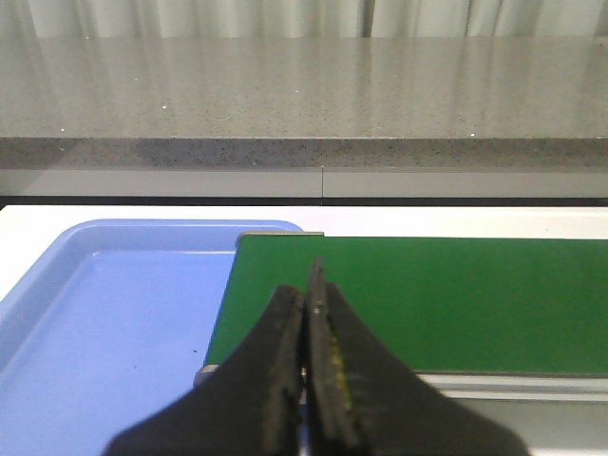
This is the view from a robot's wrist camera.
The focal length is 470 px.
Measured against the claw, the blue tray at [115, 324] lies left.
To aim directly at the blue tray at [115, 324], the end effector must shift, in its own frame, down.
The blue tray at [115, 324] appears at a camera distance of 41.6 cm.
